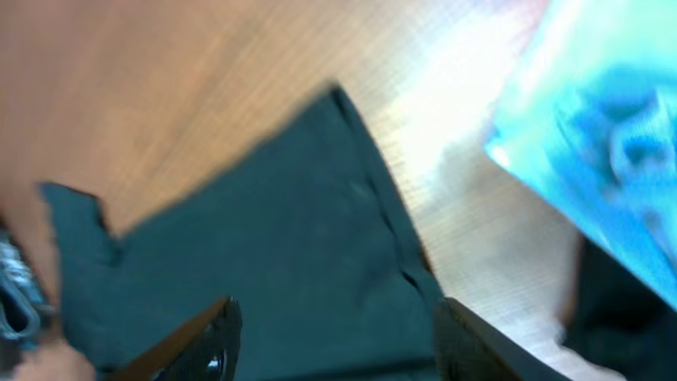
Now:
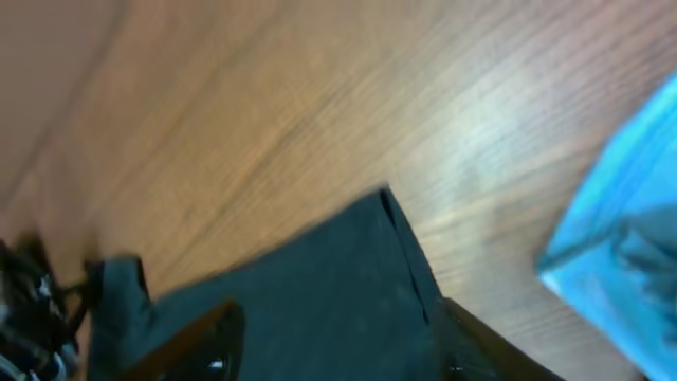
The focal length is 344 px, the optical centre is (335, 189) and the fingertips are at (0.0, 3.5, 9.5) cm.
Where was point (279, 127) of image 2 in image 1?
[222, 31]
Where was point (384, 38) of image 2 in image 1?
out of view
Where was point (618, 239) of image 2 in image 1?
[563, 107]
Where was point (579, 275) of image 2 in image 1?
[525, 146]
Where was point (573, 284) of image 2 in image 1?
[520, 155]
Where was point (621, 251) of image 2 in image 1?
[566, 118]
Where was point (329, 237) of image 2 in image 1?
[286, 145]
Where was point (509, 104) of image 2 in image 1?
out of view
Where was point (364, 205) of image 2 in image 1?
[319, 108]
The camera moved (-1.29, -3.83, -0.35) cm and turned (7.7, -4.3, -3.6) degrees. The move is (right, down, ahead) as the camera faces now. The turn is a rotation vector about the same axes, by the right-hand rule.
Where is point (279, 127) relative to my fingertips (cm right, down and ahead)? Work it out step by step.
Same point in image 1: (222, 31)
Lens distortion: small
Without the rotation = (222, 31) rotated by (-7.7, 4.3, 3.6) degrees = (263, 81)
Shift in y = 81 - 127 = -46 px
Pixels from centre = 81 - 189 = -108 px
Depth = (focal length × move down - pixels from centre × move ahead) / shift = (344 × (-3.83) - (-108) × (-0.35)) / (-46) = (-1317.52 - 37.8) / (-46) = -1355.32 / (-46) = 29.5 cm
Right of the camera = (x - centre x) × depth / focal length = (279 - 335) × 29.5 / 344 = -4.8 cm
Down from the camera = (y - centre y) × depth / focal length = (127 - 189) × 29.5 / 344 = -5.3 cm
From the fingertips = (right, down, depth) - fingertips = (-4.8, -5.3, 29.5) - (0.0, 3.5, 9.5) = (-4.8, -8.8, 20.0) cm
Would closing now pinch that exact spot? no
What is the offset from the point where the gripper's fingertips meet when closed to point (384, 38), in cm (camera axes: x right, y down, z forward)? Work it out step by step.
Same point in image 1: out of view, so can't triangulate
Estimated depth ≈ 24.4 cm
Right of the camera = (x - centre x) × depth / focal length = (384 - 335) × 24.4 / 344 = 3.5 cm
Down from the camera = (y - centre y) × depth / focal length = (38 - 189) × 24.4 / 344 = -10.7 cm
From the fingertips = (right, down, depth) - fingertips = (3.5, -10.7, 24.4) - (0.0, 3.5, 9.5) = (3.5, -14.2, 14.9) cm
Would closing now pinch that exact spot? no
